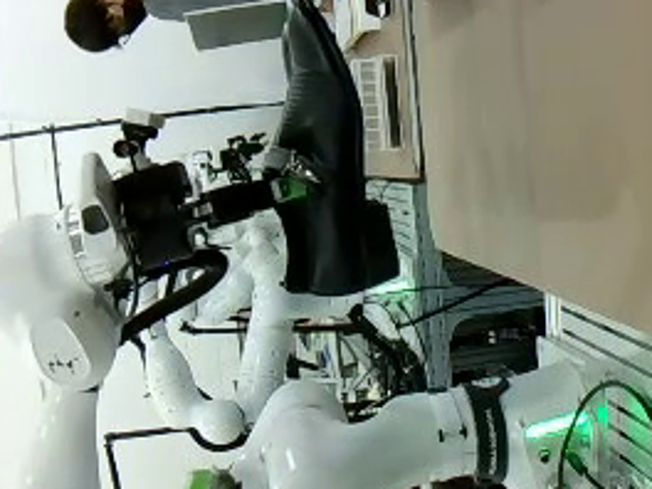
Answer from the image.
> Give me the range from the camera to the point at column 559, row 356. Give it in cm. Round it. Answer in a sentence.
From the viewpoint of this photo, the point at column 559, row 356 is 113 centimetres away.
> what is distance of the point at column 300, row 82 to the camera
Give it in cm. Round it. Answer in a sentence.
The estimated depth of the point at column 300, row 82 from the camera is 79 centimetres.
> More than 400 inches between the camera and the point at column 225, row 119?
no
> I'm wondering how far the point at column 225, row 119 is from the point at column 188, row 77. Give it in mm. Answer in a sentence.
The segment joining the point at column 188, row 77 and the point at column 225, row 119 has a length of 325 millimetres.
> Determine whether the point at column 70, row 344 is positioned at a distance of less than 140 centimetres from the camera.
yes
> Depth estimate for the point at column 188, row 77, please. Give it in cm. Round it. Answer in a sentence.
The z-distance from the camera to the point at column 188, row 77 is 507 centimetres.
